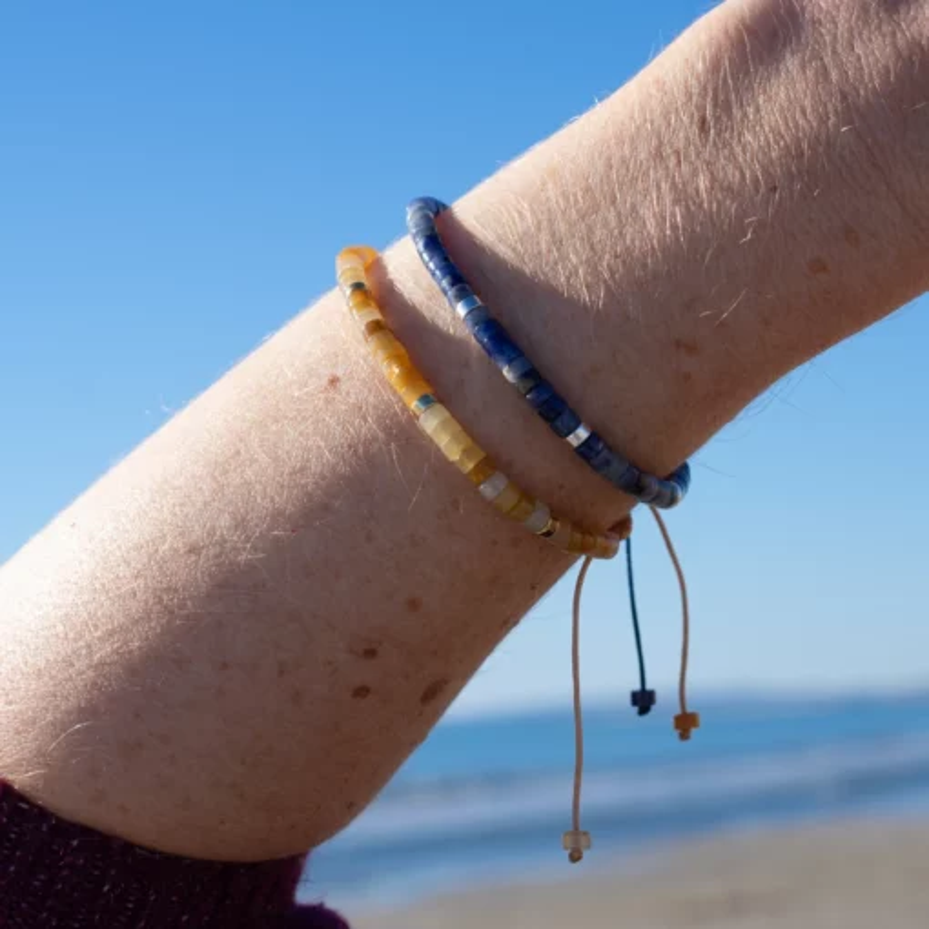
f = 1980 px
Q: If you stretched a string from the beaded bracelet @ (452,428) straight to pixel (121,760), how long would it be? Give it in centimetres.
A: 7.2
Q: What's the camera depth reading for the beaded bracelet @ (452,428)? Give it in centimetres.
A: 30.2
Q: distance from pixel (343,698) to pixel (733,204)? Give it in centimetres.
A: 9.6
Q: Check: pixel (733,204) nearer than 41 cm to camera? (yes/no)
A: yes
